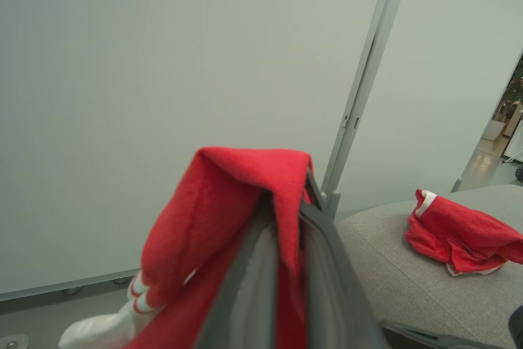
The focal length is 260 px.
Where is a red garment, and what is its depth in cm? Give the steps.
Position in the image: (457, 235)
Endpoints: (455, 270), (478, 211)
Size in the image = √((478 − 455)² + (270 − 211)²) = 63 px
True size ≈ 10.5 cm
Depth = focal length × true size ÷ size in the image = 260 × 10.5 ÷ 63 = 43.3 cm
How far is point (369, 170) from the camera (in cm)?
93.0
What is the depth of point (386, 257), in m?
0.46
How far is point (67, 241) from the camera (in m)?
0.50
